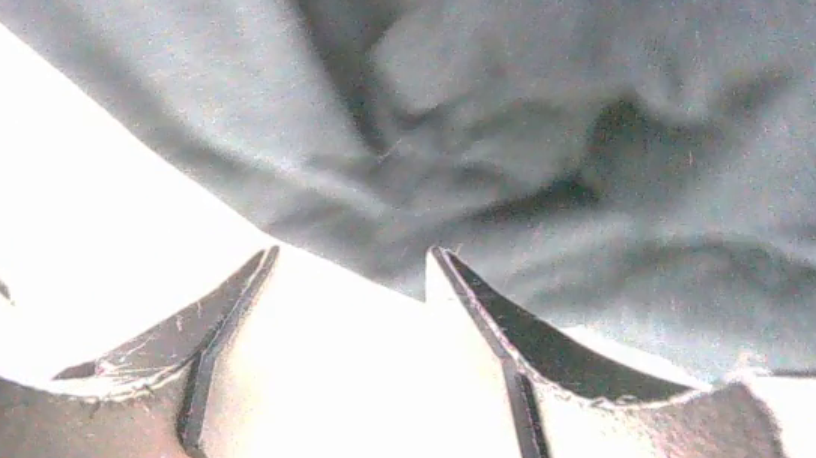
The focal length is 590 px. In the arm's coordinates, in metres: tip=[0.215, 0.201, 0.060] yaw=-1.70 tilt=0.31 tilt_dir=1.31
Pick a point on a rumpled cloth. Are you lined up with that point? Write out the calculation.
Rumpled cloth: at (468, 39)
Spot straight below the gripper: (408, 116)
Gap right in the picture ≈ 0.014 m
Gap up in the picture ≈ 0.032 m
Picture right, in the arm's axes = (cos(yaw), sin(yaw)) = (cos(-1.70), sin(-1.70)) = (-0.129, -0.992)
Picture up, in the arm's axes = (-sin(yaw), cos(yaw)) = (0.992, -0.129)
Move = gap right × picture right + gap up × picture up = 0.014 × (-0.129, -0.992) + 0.032 × (0.992, -0.129) = (0.030, -0.018) m
New position = tip + move = (0.215, 0.201) + (0.030, -0.018) = (0.245, 0.183) m
Length of the move = √(0.030² + (-0.018)²) = 0.035 m
Lined up (within 0.02 m)? 0.035 ≥ 0.02, so no
